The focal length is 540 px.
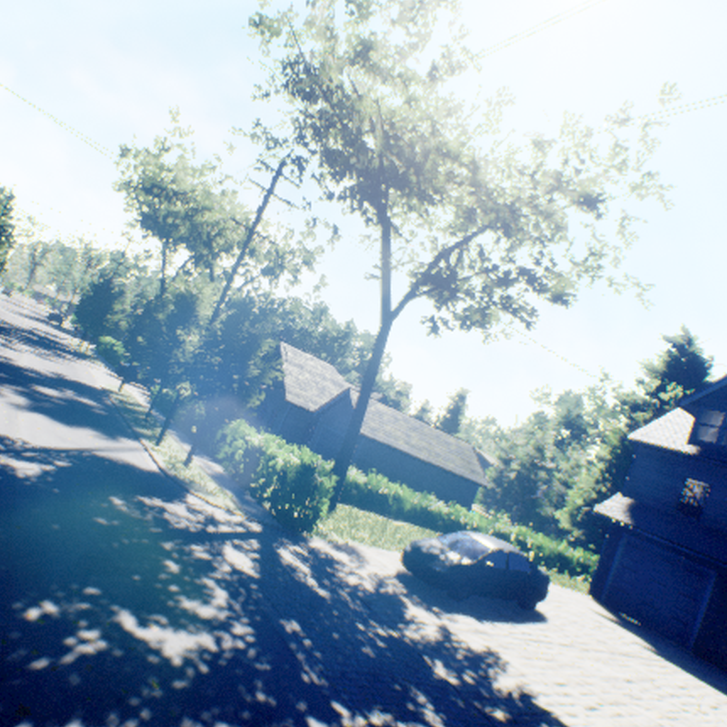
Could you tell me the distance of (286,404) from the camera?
40.5m

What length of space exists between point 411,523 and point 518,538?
9.03 m

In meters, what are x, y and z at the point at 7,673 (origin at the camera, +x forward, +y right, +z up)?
(5.24, -3.66, -3.18)

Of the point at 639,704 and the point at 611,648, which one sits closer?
the point at 639,704

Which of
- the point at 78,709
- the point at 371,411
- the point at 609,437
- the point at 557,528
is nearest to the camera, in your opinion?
the point at 78,709

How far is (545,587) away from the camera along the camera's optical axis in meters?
17.8

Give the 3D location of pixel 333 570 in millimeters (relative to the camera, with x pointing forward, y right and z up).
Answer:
(14471, -871, -5449)

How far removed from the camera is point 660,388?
53.7 m

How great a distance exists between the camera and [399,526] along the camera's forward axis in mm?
25569

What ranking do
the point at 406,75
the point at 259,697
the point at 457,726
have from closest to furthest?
the point at 259,697 → the point at 457,726 → the point at 406,75

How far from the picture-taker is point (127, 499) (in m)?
12.3

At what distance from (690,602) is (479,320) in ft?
42.2

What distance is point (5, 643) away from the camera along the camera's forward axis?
565 centimetres

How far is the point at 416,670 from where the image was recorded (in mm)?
10426

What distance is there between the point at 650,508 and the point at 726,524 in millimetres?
2597

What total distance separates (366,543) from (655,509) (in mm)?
12724

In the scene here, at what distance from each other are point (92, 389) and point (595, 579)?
83.6 ft

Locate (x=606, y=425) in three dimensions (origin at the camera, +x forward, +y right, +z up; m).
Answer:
(59.17, 24.27, -6.23)

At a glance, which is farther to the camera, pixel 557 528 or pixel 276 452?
pixel 557 528

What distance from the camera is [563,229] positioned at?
23512mm

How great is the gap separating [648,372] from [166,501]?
54539mm

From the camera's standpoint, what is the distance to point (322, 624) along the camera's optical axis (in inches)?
405

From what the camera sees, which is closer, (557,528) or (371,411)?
(371,411)
